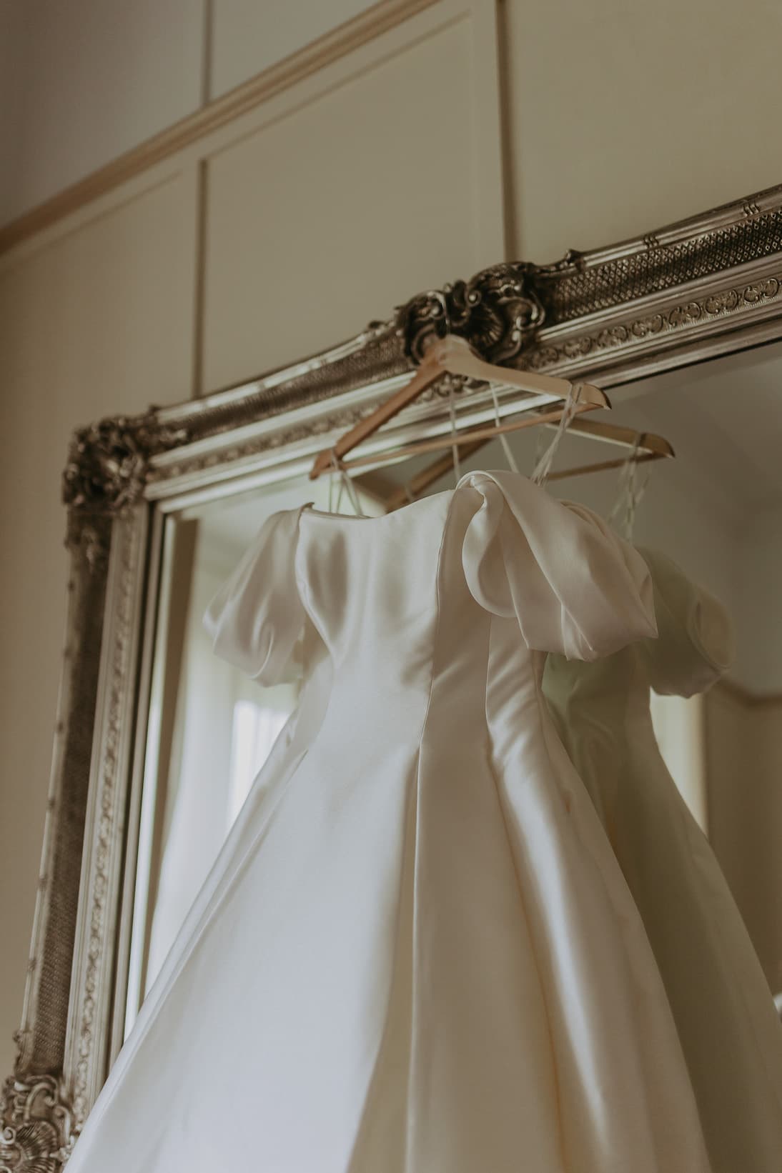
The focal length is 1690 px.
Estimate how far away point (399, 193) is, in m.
3.038
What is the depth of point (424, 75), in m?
3.063
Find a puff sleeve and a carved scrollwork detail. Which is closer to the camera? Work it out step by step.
Puff sleeve: at (553, 570), depth ~ 226.3 cm
Carved scrollwork detail: at (477, 313), depth ~ 274.5 cm
Comparison: 226.3 < 274.5
Answer: puff sleeve
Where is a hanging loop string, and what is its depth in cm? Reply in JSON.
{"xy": [558, 436], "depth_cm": 251.9}
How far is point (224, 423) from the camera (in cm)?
310.9
